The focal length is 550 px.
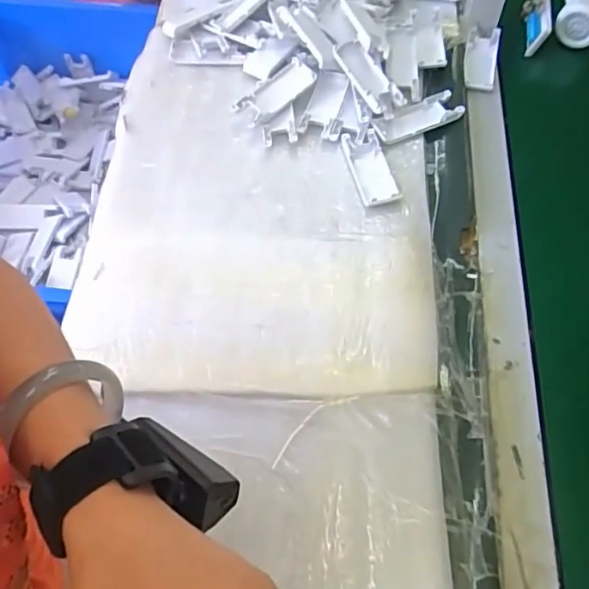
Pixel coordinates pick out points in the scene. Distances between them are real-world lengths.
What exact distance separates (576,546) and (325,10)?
2.837 ft

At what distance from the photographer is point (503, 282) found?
0.556m

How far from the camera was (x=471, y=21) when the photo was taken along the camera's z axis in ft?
2.408

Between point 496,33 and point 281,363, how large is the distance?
0.547 meters

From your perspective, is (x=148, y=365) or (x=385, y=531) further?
(x=148, y=365)

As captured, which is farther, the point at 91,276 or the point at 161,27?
the point at 161,27

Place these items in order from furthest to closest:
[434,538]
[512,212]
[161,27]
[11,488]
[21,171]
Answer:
1. [21,171]
2. [161,27]
3. [512,212]
4. [434,538]
5. [11,488]

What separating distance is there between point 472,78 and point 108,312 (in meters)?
0.521

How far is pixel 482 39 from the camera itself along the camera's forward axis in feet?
2.394

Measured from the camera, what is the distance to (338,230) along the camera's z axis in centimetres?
57.9

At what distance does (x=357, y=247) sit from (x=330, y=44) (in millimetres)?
275

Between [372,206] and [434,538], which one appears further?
[372,206]

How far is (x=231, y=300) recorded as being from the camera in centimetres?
53.9

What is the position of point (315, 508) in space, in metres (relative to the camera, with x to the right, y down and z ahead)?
(0.017, 0.177, 0.457)

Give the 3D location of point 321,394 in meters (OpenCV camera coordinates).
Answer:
(0.024, 0.089, 0.495)

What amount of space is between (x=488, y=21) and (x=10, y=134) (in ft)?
2.538

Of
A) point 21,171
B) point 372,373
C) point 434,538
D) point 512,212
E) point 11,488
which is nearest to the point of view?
point 11,488

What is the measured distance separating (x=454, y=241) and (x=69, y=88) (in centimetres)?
77.0

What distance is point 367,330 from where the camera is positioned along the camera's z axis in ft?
1.714

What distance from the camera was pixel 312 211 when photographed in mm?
586

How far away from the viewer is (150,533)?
0.738ft

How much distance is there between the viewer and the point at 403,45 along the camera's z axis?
2.290ft

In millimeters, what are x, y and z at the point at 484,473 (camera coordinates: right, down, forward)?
(160, 151, 467)
